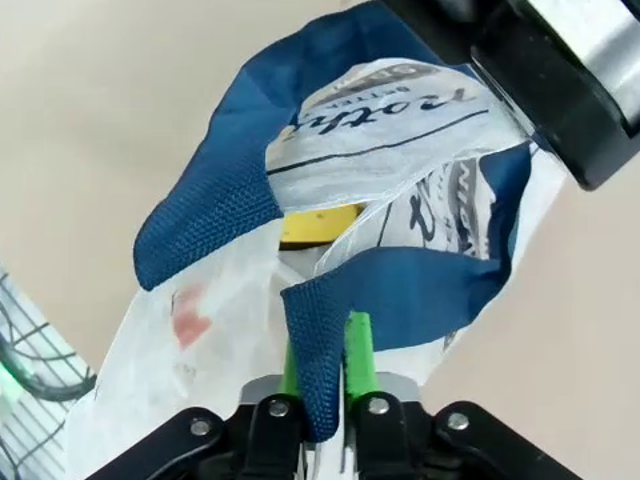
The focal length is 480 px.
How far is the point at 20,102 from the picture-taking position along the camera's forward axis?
437 millimetres

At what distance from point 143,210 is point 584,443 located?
455 millimetres

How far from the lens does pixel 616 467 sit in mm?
361

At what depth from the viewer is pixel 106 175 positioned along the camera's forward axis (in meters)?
0.421

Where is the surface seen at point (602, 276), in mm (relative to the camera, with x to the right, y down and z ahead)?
(246, 33, 373)

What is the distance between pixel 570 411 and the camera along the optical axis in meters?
0.370

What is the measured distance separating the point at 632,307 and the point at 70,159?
0.545m

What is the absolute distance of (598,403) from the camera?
368 millimetres

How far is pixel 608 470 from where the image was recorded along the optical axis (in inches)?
14.25

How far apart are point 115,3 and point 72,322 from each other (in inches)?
13.00

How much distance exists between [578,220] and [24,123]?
21.52 inches

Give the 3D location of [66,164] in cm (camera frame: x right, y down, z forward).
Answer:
(-24.9, -7.3, 42.6)

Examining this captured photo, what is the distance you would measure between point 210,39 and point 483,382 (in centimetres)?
39.1

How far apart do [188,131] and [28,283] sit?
8.83 inches

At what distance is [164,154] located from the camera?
0.417 m

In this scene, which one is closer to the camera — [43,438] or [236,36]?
[236,36]

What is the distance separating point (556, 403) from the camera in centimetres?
37.2

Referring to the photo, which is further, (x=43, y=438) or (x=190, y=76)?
(x=43, y=438)

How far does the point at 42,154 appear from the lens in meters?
0.430

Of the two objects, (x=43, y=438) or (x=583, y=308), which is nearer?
(x=583, y=308)

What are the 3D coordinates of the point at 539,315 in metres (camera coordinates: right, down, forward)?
(0.185, 0.064, 0.378)
